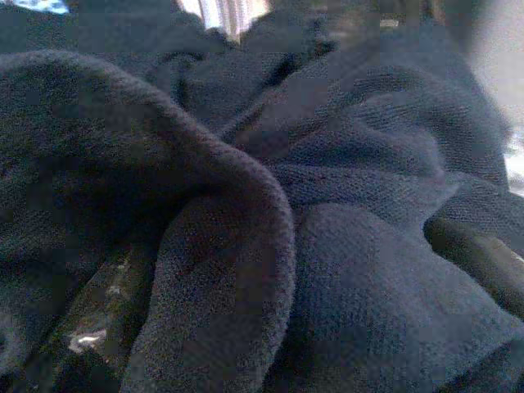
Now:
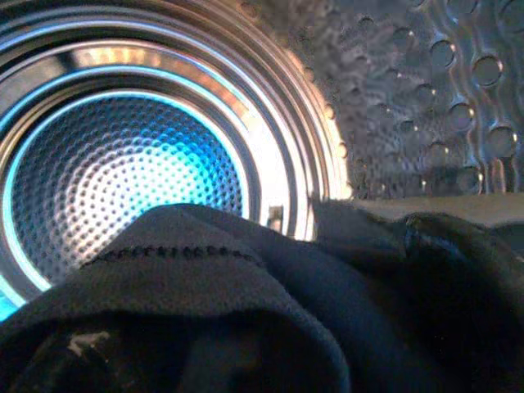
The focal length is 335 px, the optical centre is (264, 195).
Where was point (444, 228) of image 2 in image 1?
on the gripper
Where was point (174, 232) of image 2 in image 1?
on the gripper
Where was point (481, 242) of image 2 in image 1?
on the gripper
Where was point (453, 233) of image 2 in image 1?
on the gripper
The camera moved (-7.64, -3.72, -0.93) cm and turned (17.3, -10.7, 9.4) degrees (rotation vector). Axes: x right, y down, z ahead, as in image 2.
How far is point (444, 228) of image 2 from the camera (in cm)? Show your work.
Same point in image 1: it moves with the camera, so can't triangulate
Depth ≈ 7.1 cm
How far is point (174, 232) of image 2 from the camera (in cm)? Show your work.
Same point in image 1: it moves with the camera, so can't triangulate
Depth ≈ 7.1 cm
